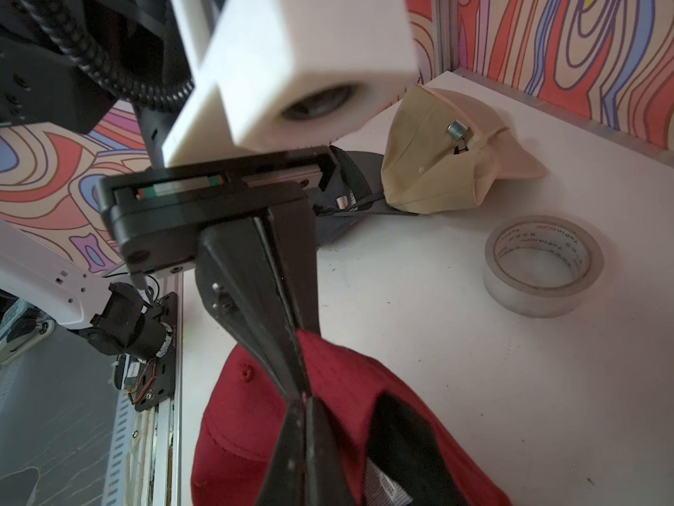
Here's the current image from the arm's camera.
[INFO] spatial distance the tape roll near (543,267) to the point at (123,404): 25.4 in.
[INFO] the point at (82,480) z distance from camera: 15.2 in.
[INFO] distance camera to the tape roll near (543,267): 14.3 in.
